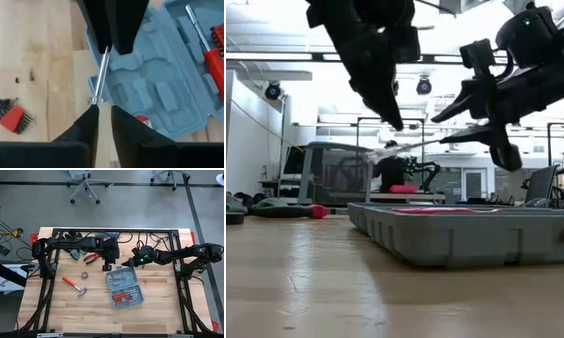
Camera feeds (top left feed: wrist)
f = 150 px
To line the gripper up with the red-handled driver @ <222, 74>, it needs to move seven inches right.
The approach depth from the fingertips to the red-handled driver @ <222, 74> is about five inches.
